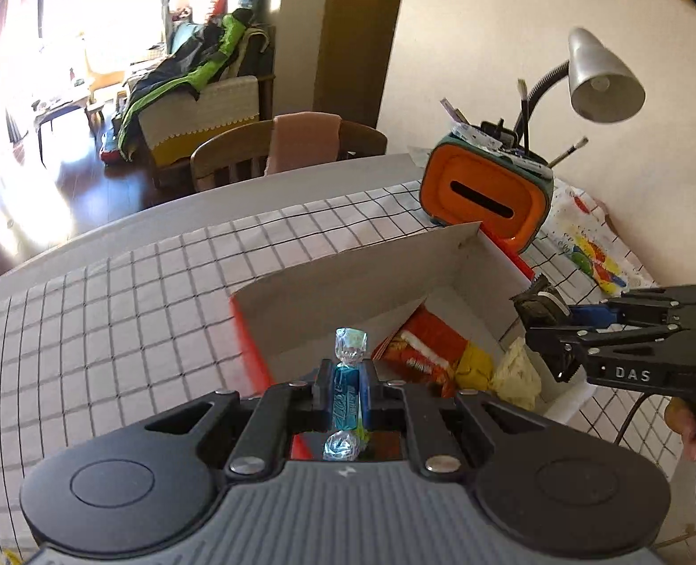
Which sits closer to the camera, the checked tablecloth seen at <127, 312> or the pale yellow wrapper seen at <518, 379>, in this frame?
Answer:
the pale yellow wrapper
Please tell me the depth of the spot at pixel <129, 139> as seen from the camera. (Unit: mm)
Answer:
around 1446mm
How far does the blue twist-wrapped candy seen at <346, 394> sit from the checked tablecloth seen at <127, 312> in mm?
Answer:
around 346mm
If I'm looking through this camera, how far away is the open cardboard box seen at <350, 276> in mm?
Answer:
around 311mm
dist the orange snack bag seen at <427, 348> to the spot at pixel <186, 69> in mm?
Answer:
around 1991mm
